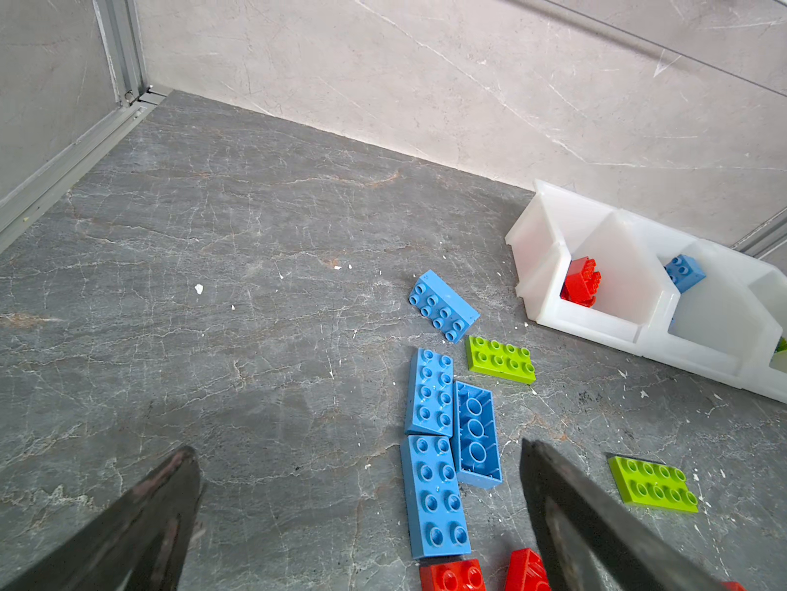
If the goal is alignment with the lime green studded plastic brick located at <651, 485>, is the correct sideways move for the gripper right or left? right
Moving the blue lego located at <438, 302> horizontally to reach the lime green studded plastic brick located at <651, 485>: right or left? right
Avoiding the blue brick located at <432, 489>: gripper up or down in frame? up
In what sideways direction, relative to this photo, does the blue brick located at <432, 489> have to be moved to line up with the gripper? left
